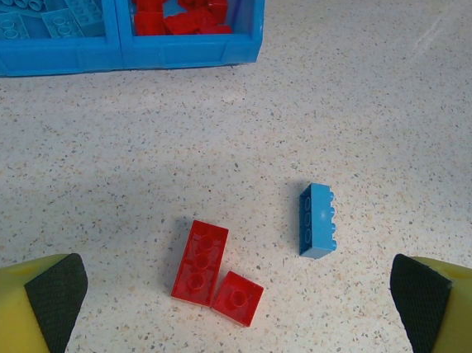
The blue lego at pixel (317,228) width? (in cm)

Approximately 3.0 cm

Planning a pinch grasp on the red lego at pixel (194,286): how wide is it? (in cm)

Approximately 3.1 cm

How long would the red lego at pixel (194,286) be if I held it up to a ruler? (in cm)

Approximately 6.1 cm

